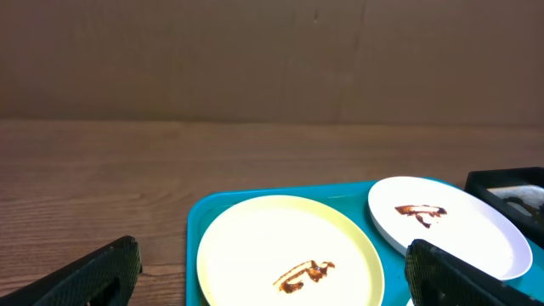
**If the tray at (344, 196) moves right, does it get farther from the gripper?
a: No b: Yes**
b

**Is advancing the gripper 30 cm too little to take its fingertips up to the plate at (276, 232)?
a: No b: Yes**
a

**Assess: does a 40 cm forward motion of the gripper take the fingertips past the tray at (344, 196)?
a: No b: Yes**
b

